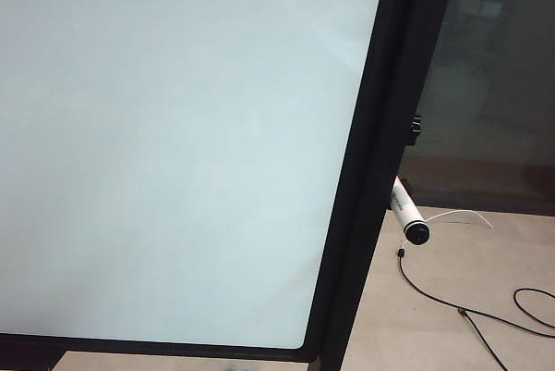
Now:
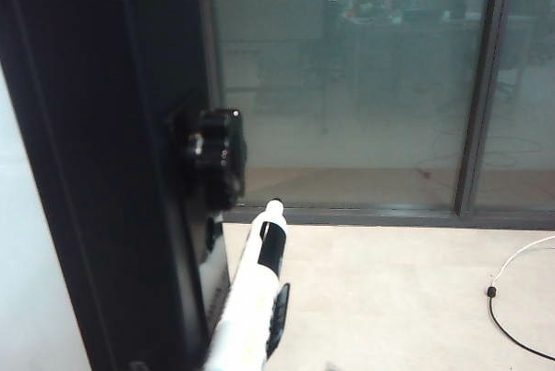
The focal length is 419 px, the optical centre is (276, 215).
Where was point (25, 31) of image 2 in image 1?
moved
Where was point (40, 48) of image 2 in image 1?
moved
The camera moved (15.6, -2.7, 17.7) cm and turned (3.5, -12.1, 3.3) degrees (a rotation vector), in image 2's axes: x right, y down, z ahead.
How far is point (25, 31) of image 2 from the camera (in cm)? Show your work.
In image 1: it moved, so can't triangulate
Depth by eye: about 7.2 cm
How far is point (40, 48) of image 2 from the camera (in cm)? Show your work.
In image 1: it moved, so can't triangulate
Depth by eye: about 7.2 cm
